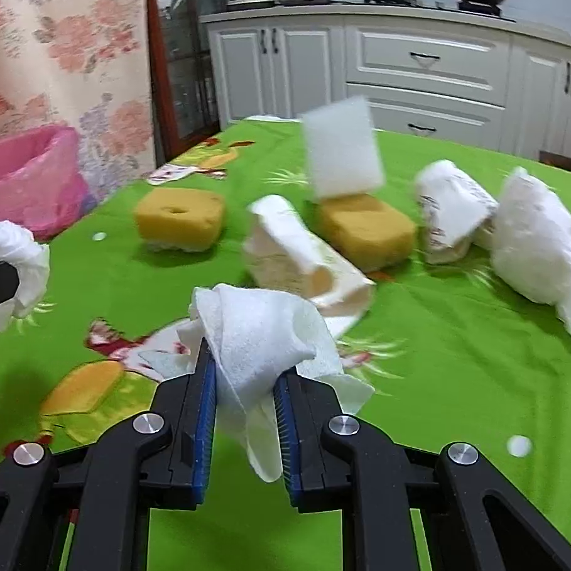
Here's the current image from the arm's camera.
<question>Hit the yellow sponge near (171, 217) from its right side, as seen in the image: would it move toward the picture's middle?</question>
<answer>no</answer>
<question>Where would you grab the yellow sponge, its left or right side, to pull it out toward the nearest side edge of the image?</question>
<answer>left</answer>
